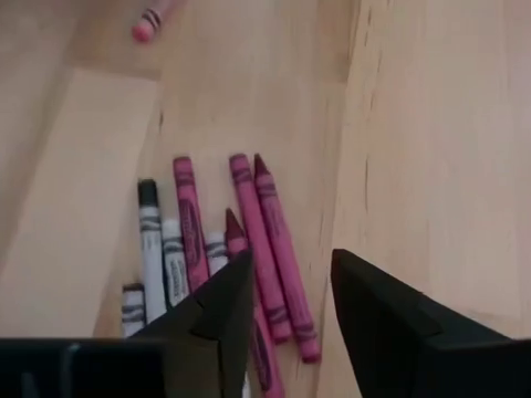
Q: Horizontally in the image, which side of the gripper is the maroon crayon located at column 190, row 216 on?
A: Left
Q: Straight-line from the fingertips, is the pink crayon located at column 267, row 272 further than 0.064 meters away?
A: No
